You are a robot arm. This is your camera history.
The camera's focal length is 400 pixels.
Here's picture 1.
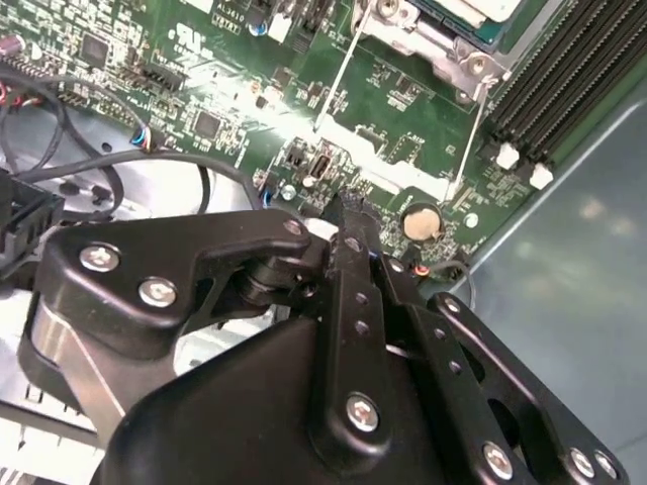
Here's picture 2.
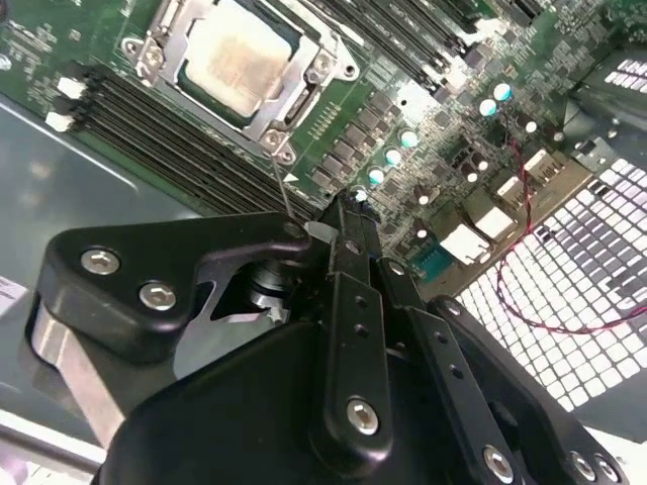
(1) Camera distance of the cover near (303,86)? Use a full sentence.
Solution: The distance from the camera to the cover near (303,86) is 19.9 centimeters.
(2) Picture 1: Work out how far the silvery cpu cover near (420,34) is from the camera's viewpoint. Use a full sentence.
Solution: From where the picture was taken, the silvery cpu cover near (420,34) is about 16.5 centimeters away.
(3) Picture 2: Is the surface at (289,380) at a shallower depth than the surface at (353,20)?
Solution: yes
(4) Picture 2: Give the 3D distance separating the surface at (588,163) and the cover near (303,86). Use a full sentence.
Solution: Between the surface at (588,163) and the cover near (303,86), the distance is 14.2 centimeters.
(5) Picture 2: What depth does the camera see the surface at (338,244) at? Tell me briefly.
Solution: The depth of the surface at (338,244) is 11.7 centimeters.
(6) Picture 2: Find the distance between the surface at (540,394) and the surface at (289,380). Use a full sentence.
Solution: The distance from the surface at (540,394) to the surface at (289,380) is 6.2 centimeters.
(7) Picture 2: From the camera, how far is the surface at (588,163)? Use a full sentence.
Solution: The distance from the camera to the surface at (588,163) is 18.9 centimeters.
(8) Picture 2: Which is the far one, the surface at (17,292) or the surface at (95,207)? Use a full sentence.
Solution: For the surface at (17,292) versus the surface at (95,207), the deeper object is the surface at (95,207).
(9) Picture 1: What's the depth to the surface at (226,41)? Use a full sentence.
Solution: The picture puts the surface at (226,41) at a depth of 17.7 centimeters.
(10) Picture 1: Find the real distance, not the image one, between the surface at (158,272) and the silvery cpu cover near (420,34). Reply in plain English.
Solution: Straight-line distance, the surface at (158,272) to the silvery cpu cover near (420,34): 14.8 centimeters.
